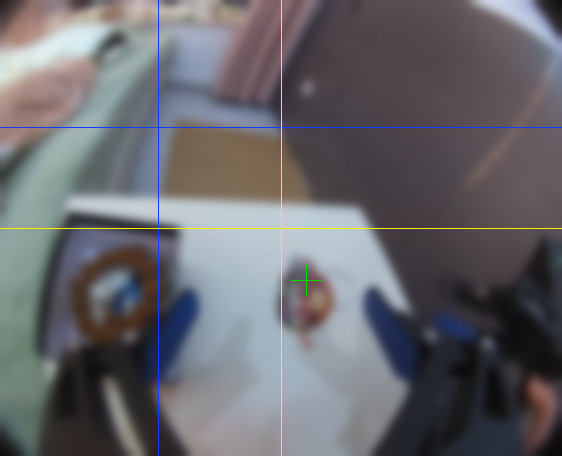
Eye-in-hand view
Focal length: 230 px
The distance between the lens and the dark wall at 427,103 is 549 millimeters.
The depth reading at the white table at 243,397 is 153 millimeters.
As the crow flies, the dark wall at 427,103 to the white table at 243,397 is 860 millimeters.
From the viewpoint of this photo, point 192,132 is 1075 millimeters away.
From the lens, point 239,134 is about 1223 millimeters away.
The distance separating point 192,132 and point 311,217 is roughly 1043 millimeters.
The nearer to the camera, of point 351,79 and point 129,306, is point 129,306.
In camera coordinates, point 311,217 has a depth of 325 millimeters.
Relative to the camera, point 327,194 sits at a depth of 1012 millimeters.
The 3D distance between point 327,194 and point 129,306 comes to 954 millimeters.
